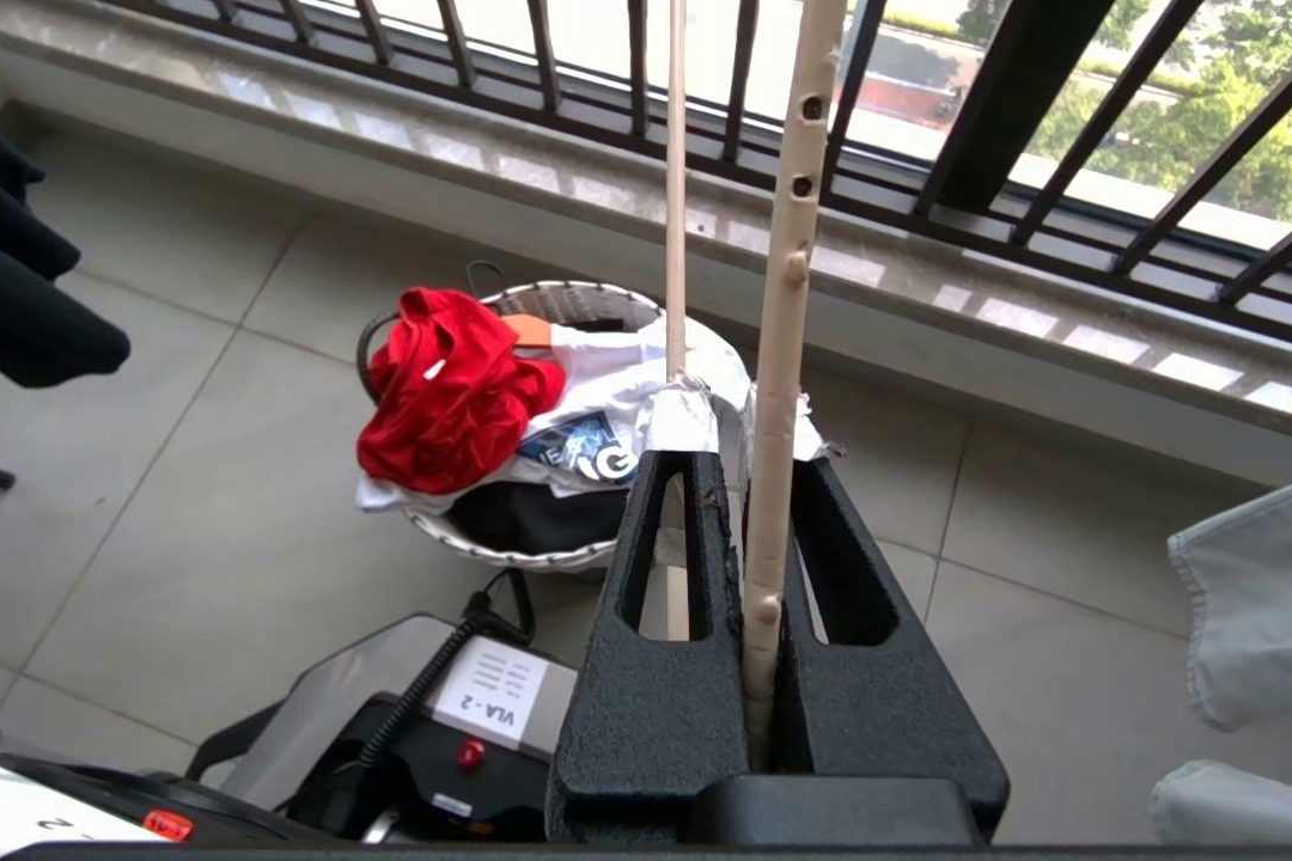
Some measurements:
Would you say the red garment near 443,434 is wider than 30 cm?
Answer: Nope
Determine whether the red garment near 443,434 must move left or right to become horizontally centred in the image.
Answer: right
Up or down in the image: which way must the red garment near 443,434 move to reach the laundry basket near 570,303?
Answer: up
